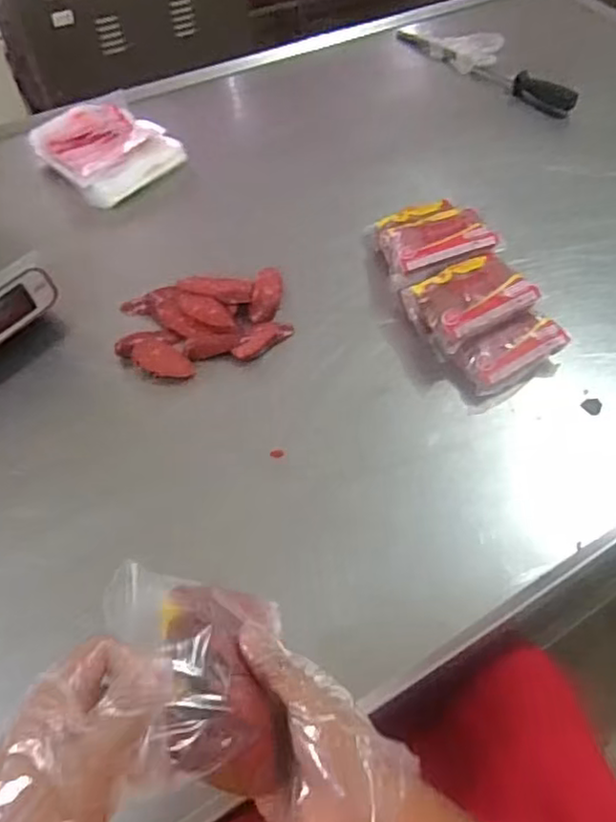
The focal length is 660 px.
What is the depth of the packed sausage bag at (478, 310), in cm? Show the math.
Opposite edges: (418, 332), (520, 274)
Physical size parallel to the image plane: about 14.6 cm
Apparent size = sqrt((520 - 418)^2 + (332 - 274)^2) = 117 px
Depth = focal length * physical size / apparent size = 660 * 14.6 / 117 = 82.4 cm
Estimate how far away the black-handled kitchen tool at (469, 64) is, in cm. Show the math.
Opposite edges: (401, 29), (571, 112)
Physical size parallel to the image plane: about 35.6 cm
Apparent size = sqrt((571 - 401)^2 + (112 - 29)^2) = 189 px
Depth = focal length * physical size / apparent size = 660 * 35.6 / 189 = 124.3 cm
